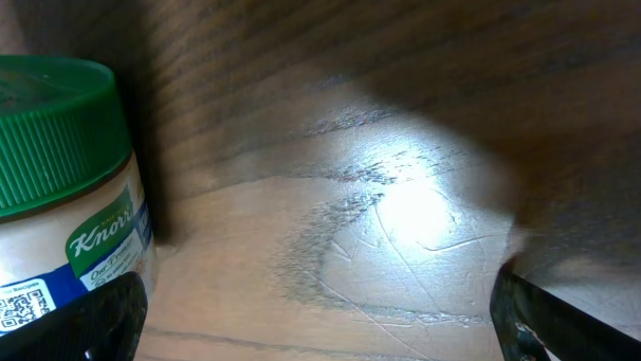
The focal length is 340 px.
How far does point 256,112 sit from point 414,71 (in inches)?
1.77

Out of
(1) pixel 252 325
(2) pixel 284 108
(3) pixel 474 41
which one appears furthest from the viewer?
(1) pixel 252 325

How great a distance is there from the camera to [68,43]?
11.3cm

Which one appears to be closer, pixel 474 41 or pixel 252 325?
pixel 474 41

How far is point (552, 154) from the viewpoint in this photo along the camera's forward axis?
0.249 feet

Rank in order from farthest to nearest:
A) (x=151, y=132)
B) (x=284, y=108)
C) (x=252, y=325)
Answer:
(x=252, y=325) → (x=151, y=132) → (x=284, y=108)

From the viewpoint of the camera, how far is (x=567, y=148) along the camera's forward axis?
0.07 meters

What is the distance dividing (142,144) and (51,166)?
0.156ft

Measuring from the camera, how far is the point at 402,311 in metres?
0.11

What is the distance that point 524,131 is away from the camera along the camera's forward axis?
76 millimetres

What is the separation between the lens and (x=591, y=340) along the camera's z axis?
0.213ft

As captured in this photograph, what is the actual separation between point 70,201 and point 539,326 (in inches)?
4.42

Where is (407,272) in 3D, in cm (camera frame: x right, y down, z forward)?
(2.7, 2.8, 10.5)

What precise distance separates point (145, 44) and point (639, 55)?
0.12 meters

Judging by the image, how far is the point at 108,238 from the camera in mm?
94

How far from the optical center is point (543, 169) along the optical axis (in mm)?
78

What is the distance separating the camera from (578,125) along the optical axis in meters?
0.07

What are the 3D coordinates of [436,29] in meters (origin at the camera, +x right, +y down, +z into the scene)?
(0.025, -0.032, 0.073)

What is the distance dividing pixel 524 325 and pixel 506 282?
11 millimetres

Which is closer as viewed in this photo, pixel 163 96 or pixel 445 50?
pixel 445 50

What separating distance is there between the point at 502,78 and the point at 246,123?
6.7 cm

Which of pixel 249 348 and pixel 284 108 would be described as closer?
pixel 284 108

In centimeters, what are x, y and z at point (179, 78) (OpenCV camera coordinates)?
(-4.3, -3.1, 10.3)
